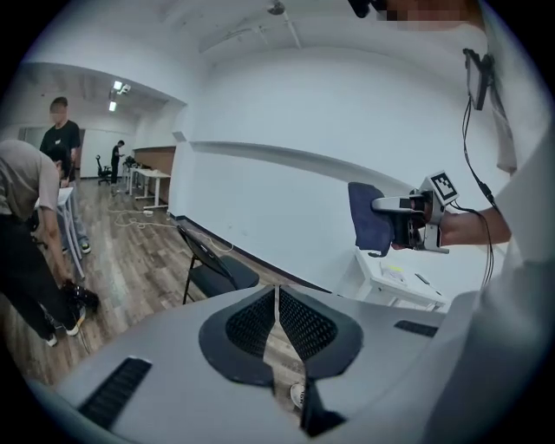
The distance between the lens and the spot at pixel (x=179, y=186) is 2.05 m.
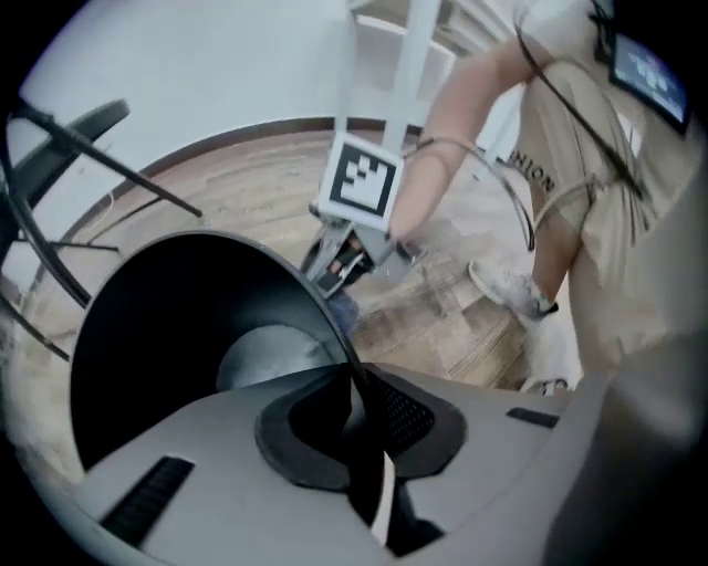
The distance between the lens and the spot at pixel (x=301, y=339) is 0.16 m.
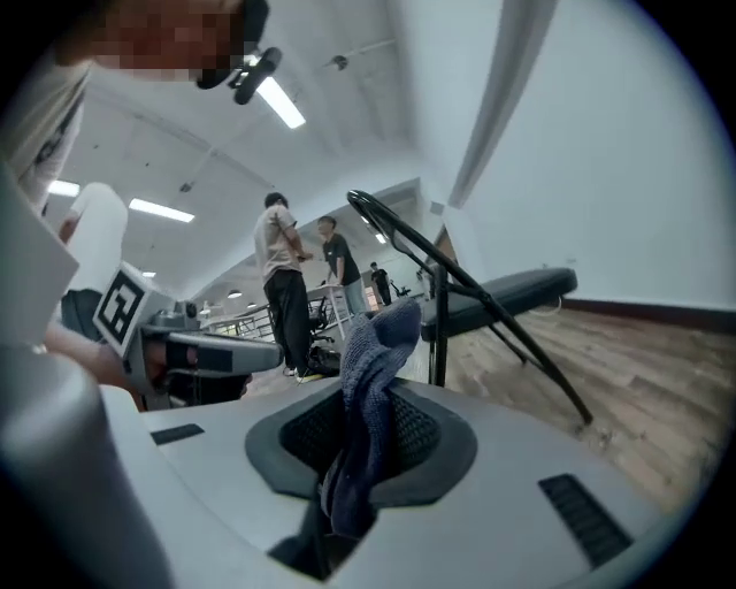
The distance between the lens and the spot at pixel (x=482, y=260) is 2.07 m.
